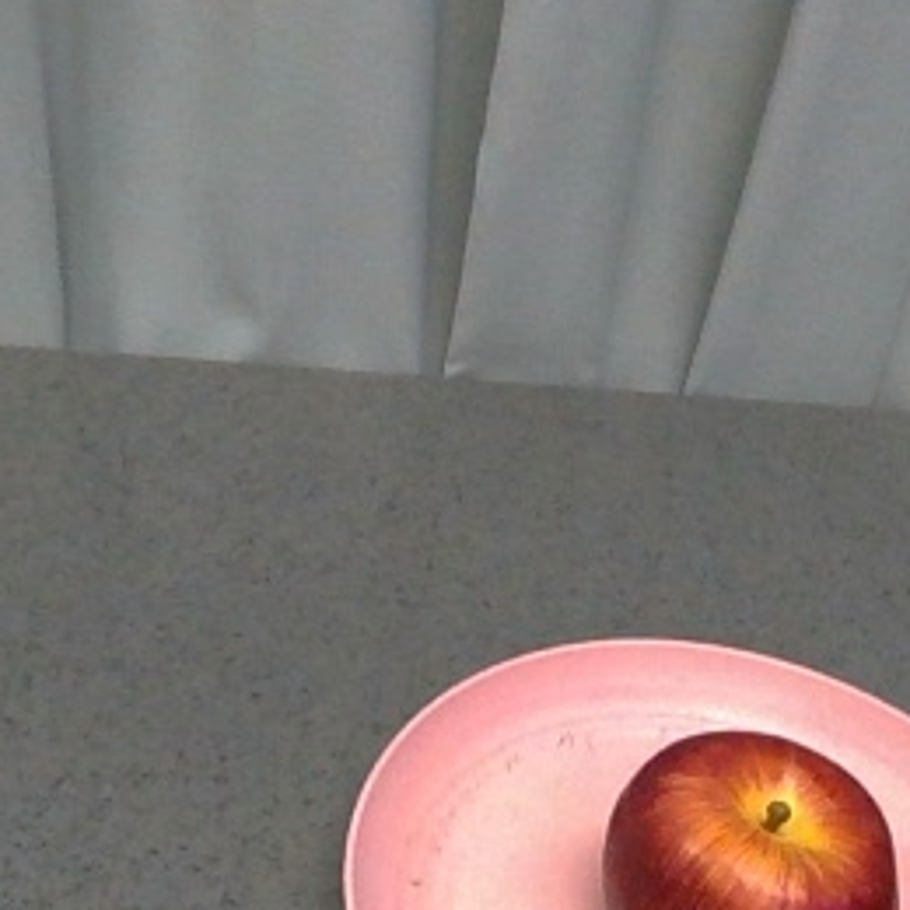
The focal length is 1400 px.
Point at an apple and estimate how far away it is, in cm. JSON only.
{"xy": [750, 852], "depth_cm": 36.9}
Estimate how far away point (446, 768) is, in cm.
46.6
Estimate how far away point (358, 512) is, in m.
0.62
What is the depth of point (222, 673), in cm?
53.0
